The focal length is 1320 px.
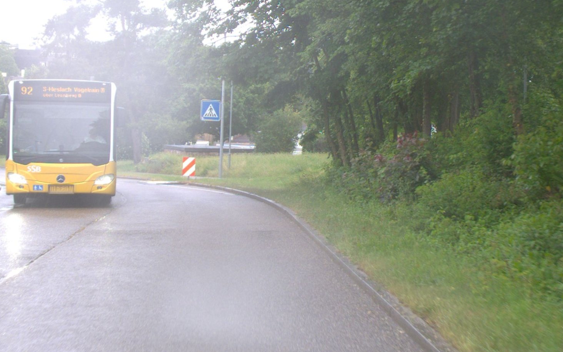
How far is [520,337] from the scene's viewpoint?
8981mm

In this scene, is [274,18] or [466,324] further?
[274,18]

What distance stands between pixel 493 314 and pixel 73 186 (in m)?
21.7

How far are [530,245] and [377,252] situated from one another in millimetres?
2848

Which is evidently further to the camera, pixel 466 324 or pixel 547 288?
pixel 547 288

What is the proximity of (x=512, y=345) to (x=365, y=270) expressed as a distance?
576cm

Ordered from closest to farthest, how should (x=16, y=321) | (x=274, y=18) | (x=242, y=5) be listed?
(x=16, y=321)
(x=274, y=18)
(x=242, y=5)

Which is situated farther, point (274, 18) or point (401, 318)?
point (274, 18)

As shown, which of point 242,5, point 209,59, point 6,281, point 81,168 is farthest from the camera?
point 242,5

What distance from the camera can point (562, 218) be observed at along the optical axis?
1579cm

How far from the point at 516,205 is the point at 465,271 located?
6.39 m

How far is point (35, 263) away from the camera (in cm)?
1596

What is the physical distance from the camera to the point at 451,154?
2969 cm

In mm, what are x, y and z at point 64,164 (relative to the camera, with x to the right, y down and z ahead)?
(-5076, -272, 30687)

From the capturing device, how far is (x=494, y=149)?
23.5 m

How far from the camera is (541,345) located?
8727mm

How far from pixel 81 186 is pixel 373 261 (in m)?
17.1

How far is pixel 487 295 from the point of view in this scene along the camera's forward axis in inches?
437

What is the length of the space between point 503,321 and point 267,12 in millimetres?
32176

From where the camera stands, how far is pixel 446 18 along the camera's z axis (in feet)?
63.9

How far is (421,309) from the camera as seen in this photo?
1080cm

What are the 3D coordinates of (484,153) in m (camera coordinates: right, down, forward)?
(3.62, -0.39, 23.61)

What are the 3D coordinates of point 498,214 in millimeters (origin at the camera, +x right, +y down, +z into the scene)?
(2988, 526, 18178)
